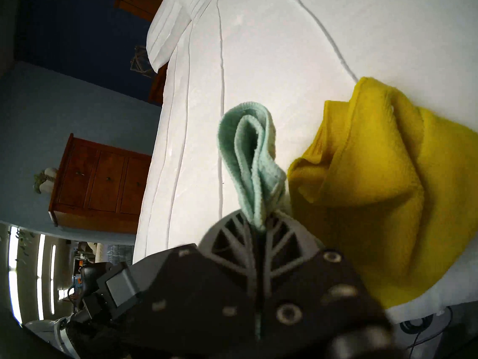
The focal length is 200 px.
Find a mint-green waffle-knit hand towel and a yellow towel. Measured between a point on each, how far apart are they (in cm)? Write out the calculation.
Mint-green waffle-knit hand towel: at (247, 133), depth ≈ 11.6 cm
Yellow towel: at (395, 184), depth ≈ 11.7 cm
Offset in the image plane ≈ 9.4 cm
Depth offset = 11.7 − 11.6 = 0.1 cm
Total distance = √(offset in the image plane² + depth offset²) = √(9.4² + 0.1²) = 9.4 cm
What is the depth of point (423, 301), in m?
0.110
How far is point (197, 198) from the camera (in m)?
0.388
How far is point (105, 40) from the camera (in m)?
1.806
